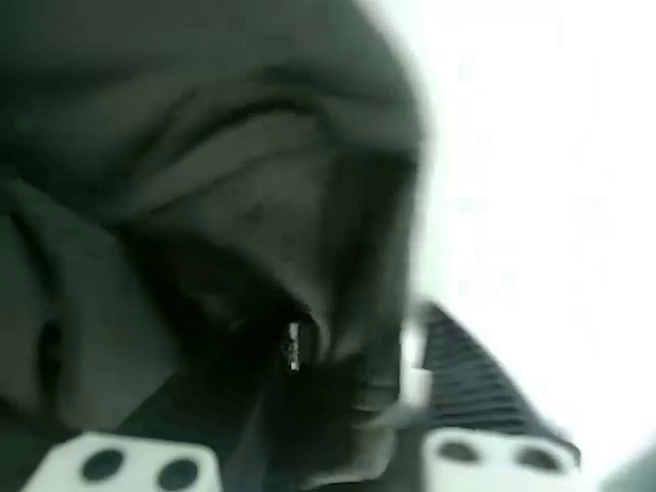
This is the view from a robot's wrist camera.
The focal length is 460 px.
Operator: Say the depth of the surface at column 255, row 345. Measure in cm.
Robot: 11.0 centimetres
Operator: Estimate the distance from the camera to the surface at column 514, row 131. Measure in cm.
Robot: 10.4 centimetres
Operator: From the camera's point of view, how much farther is the surface at column 302, row 359 than the surface at column 243, row 405? Measure in cm.
Robot: 3.5 centimetres
Operator: Find which of the surface at column 484, row 138 and the surface at column 556, row 459 lies farther from the camera.
Robot: The surface at column 484, row 138
Operator: What's the distance to the surface at column 494, row 63 from the camera position? Measure in cm.
Robot: 9.8 centimetres
